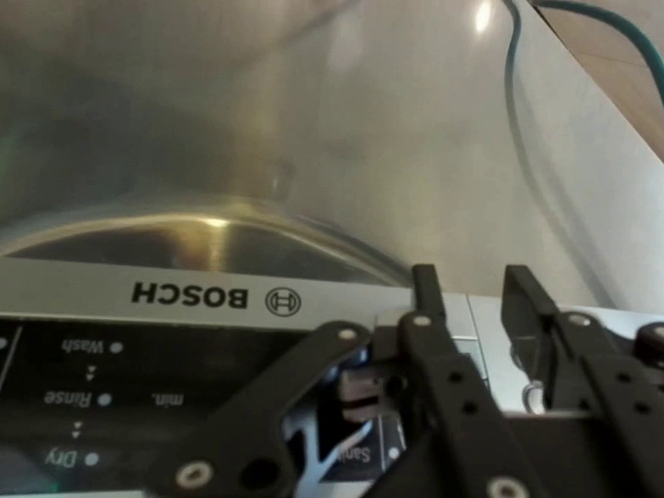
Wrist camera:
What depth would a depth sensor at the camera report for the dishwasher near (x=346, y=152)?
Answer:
27.4 cm.
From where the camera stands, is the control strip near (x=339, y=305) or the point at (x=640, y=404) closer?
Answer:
The point at (x=640, y=404).
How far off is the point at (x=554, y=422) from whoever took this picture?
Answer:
9.1 cm.
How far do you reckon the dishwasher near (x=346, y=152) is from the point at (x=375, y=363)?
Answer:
17.5 cm.
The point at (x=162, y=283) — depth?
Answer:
16.6 cm.
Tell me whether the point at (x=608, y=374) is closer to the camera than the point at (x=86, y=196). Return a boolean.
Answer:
True
